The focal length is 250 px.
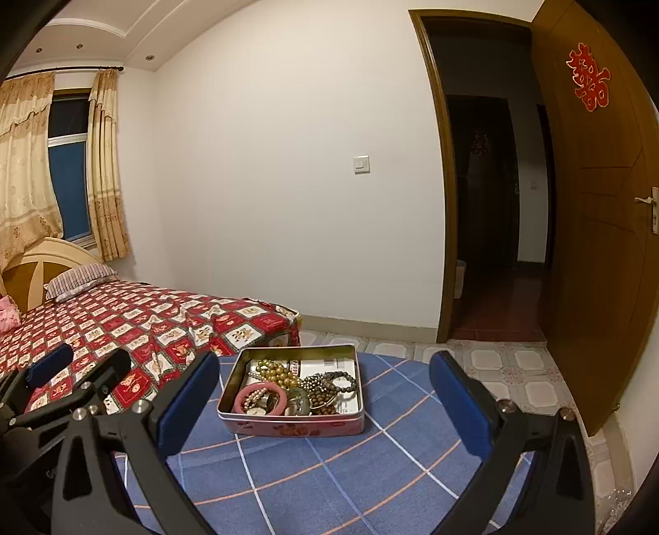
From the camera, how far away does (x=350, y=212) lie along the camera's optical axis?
1368 mm

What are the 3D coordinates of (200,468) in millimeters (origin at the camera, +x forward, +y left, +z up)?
(233, 158, -245)

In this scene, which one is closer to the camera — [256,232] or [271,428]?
[271,428]

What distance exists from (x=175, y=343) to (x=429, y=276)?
1254 millimetres

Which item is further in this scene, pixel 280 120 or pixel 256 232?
pixel 256 232

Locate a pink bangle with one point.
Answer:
[258, 398]

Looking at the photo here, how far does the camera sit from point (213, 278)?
1.990m

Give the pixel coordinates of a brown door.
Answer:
(597, 246)

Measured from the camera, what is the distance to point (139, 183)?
1779 millimetres

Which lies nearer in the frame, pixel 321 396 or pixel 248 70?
pixel 321 396

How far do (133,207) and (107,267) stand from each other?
716 millimetres

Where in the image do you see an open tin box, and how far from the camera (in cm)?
(352, 423), 27.7 cm

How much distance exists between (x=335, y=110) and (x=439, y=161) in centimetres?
64.0

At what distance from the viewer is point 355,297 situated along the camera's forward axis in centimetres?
154.2

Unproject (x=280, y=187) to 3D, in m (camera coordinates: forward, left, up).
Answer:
(1.478, 0.255, 0.581)

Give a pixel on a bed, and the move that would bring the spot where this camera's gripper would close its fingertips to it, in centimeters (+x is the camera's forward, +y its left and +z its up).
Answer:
[143,325], offset (52.5, 57.1, -10.6)

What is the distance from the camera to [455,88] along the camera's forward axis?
1911mm

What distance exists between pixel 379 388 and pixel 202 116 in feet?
6.986

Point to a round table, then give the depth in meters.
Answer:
(329, 485), 0.217 meters

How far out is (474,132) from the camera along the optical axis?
2.046 metres

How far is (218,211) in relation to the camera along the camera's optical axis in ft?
5.703

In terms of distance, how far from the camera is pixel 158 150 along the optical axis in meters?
1.804
